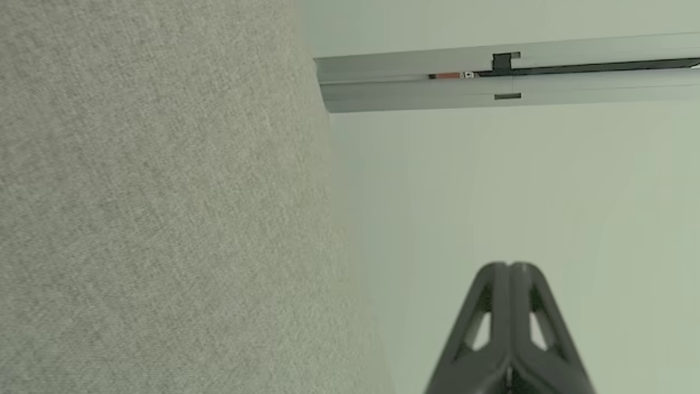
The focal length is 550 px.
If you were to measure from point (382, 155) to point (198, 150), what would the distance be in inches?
21.93

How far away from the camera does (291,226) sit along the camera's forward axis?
0.341 meters

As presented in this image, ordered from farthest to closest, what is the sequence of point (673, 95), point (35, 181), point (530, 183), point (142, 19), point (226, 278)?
point (530, 183) → point (673, 95) → point (226, 278) → point (142, 19) → point (35, 181)

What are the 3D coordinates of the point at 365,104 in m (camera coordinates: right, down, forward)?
(0.025, -0.127, 0.779)

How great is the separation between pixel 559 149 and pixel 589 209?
0.107 meters

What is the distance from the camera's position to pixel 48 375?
18.7cm

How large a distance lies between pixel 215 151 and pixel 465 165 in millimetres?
547

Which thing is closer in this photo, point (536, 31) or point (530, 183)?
point (536, 31)

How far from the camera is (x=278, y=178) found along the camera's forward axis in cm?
33.3

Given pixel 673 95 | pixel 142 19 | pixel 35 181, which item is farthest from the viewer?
pixel 673 95

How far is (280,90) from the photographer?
1.135 feet

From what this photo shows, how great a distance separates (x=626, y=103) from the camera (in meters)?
0.661

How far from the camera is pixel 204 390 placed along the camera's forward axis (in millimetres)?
251

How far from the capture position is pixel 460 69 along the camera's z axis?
71.8 cm

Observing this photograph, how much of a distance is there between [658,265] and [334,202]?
59.0cm

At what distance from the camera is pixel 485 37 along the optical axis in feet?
2.250

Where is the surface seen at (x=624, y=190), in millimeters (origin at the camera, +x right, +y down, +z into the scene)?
(386, -14, 716)

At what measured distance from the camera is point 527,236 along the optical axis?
0.799m

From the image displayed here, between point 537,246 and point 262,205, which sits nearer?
point 262,205

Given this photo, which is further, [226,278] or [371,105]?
[371,105]

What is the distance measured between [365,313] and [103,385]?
10.82 inches

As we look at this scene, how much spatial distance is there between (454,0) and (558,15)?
0.419 ft

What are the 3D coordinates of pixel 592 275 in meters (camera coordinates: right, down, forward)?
(0.377, 0.120, 0.797)
